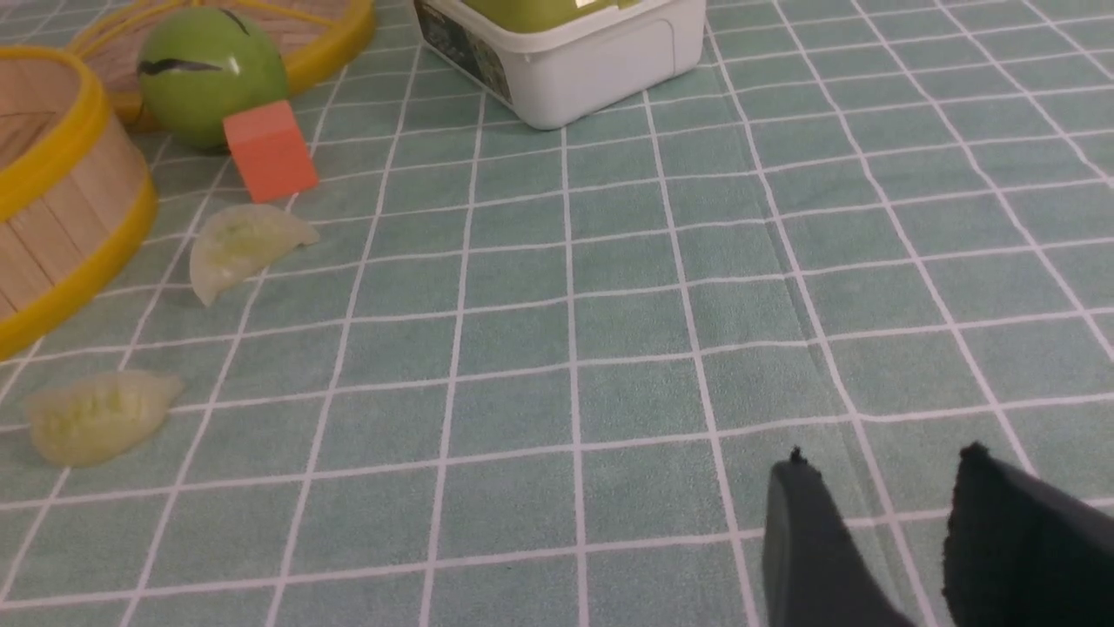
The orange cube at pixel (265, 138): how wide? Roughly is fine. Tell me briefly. Maybe 36 mm.
